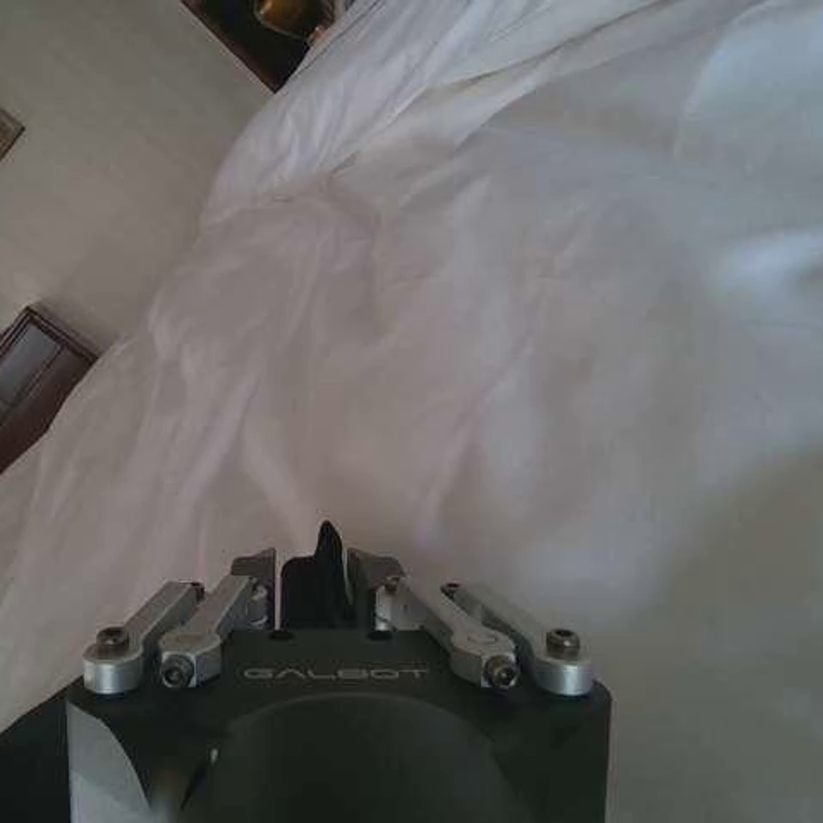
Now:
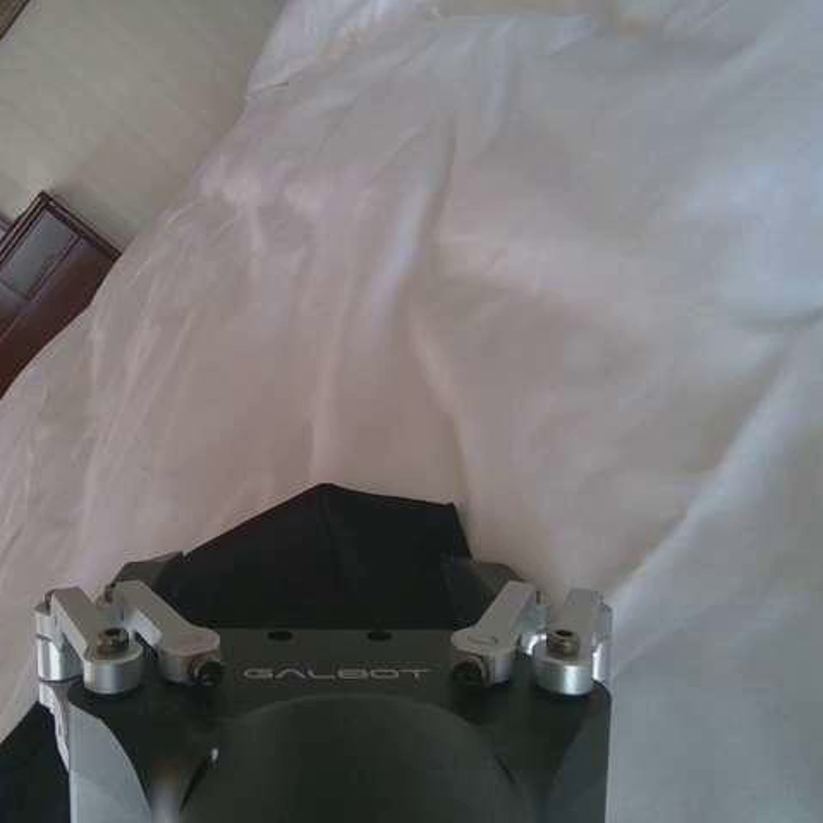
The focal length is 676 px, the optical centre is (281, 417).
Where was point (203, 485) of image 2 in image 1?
[56, 647]
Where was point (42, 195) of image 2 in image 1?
[26, 310]
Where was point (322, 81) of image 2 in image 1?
[233, 241]
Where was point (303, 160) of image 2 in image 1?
[198, 323]
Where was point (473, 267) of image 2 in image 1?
[248, 469]
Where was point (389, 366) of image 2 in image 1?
[184, 553]
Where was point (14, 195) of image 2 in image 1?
[3, 309]
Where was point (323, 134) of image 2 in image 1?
[215, 301]
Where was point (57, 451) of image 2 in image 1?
out of view
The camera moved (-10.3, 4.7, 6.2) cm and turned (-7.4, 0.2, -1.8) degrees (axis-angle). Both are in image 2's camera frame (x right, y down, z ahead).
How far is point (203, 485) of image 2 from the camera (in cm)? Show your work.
Match in image 1: (56, 647)
Lens distortion: small
Corrected for the turn = (56, 647) rotated by (7.4, -0.2, 1.8) degrees = (55, 547)
Disparity in x = 55 - 203 = -148 px
Pixels from centre = 55 - 281 = -226 px
Depth = (focal length × move right - pixels from centre × move ahead) / disparity = (676 × (-10.3) - (-226) × 6.2) / (-148) = (-6962.8 - (-1401.2)) / (-148) = -5561.6 / (-148) = 37.6 cm
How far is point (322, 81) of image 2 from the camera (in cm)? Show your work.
Match in image 1: (233, 241)
Lens distortion: small
Corrected for the turn = (233, 241) rotated by (7.4, -0.2, 1.8) degrees = (236, 142)
Disparity in x = 236 - 322 = -86 px
Pixels from centre = 236 - 281 = -45 px
Depth = (focal length × move right - pixels from centre × move ahead) / disparity = (676 × (-10.3) - (-45) × 6.2) / (-86) = (-6962.8 - (-279)) / (-86) = -6683.8 / (-86) = 77.7 cm
